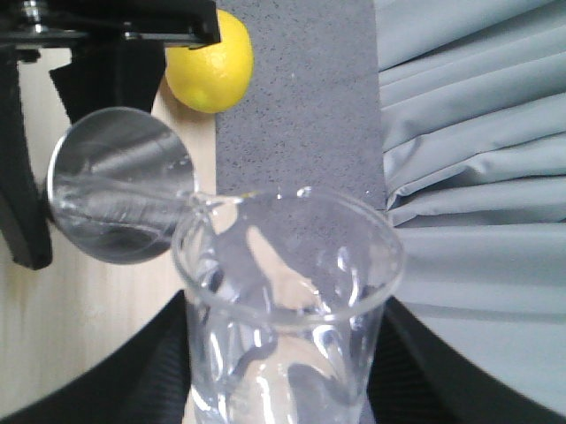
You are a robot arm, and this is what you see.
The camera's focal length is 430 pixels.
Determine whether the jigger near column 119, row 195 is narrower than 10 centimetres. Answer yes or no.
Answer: yes
